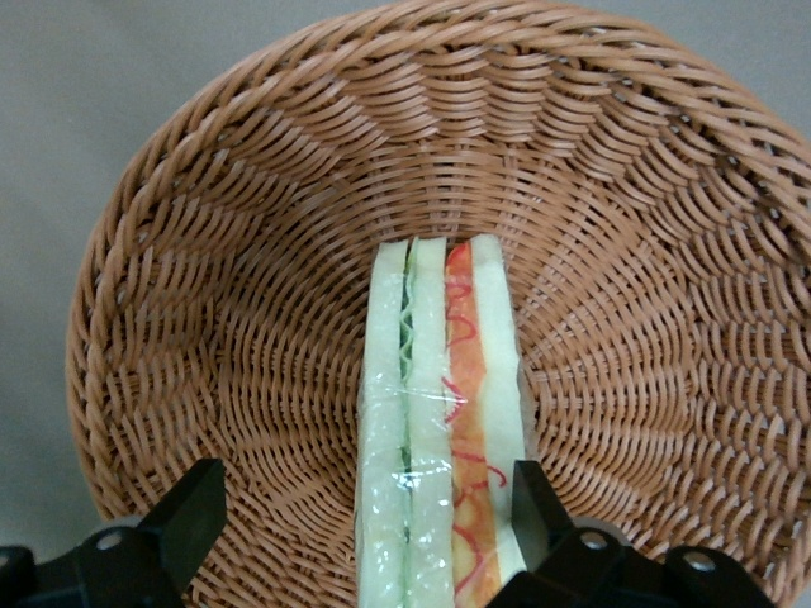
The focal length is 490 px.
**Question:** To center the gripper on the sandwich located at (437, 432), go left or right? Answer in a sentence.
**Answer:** Compared with the jaws, the sandwich located at (437, 432) is off to the right.

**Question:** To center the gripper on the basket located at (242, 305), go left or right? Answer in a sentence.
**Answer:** Compared with the jaws, the basket located at (242, 305) is off to the left.

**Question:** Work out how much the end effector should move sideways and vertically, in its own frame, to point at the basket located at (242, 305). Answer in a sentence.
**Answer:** In the gripper's frame, pointing the fingers straight at the basket located at (242, 305) calls for a shift of 61 millimetres to the left and 45 millimetres up.

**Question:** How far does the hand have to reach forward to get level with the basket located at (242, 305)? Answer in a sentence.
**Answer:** To be level with the basket located at (242, 305), the gripper must still advance 62 millimetres.

